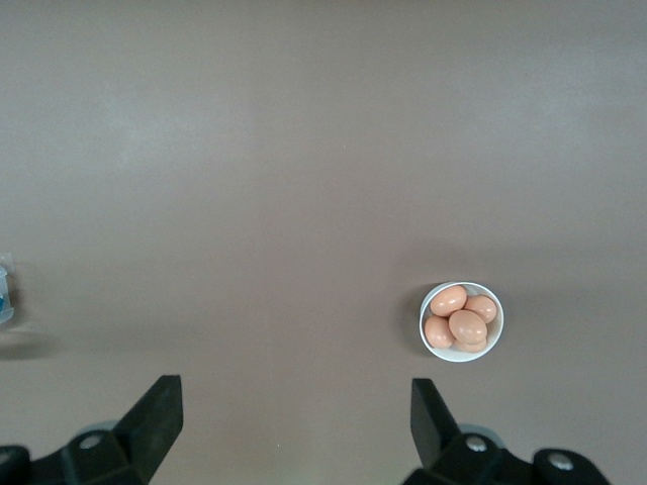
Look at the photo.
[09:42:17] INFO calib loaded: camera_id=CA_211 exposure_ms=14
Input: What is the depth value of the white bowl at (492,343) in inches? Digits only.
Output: 21.5
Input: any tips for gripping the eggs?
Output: Grip gently, they may crack
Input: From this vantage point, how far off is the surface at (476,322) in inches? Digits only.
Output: 20.3
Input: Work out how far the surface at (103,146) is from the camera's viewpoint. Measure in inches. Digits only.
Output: 21.4
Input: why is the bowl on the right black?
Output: It isn't black, the bowl on the right is white.
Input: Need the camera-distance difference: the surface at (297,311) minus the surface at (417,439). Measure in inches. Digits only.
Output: 17.7
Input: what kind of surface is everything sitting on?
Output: Plain, smooth greyish-beige surface
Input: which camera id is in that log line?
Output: The camera id is CA_211.
